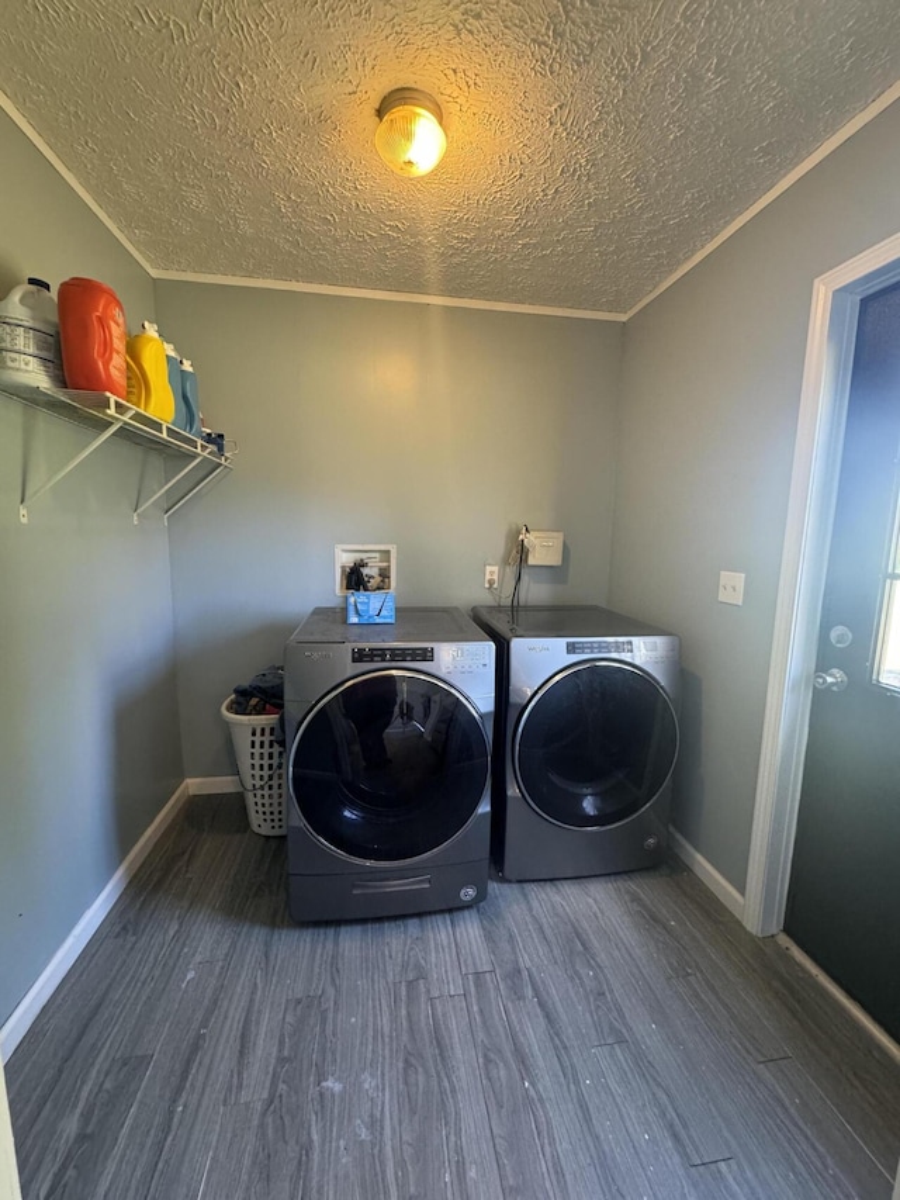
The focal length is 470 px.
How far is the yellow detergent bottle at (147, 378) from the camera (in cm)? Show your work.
Opposite edges: (145, 321), (153, 418)
True span ≈ 28.0 cm
Span in the image = √((153 - 145)² + (418 - 321)²) = 97 px
Distance = focal length × true span / span in the image = 470 × 28.0 / 97 = 135.7 cm
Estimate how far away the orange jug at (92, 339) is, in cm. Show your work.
Opposite edges: (89, 278), (97, 393)
True span ≈ 26.7 cm
Span in the image = √((97 - 89)² + (393 - 278)²) = 115 px
Distance = focal length × true span / span in the image = 470 × 26.7 / 115 = 109.1 cm
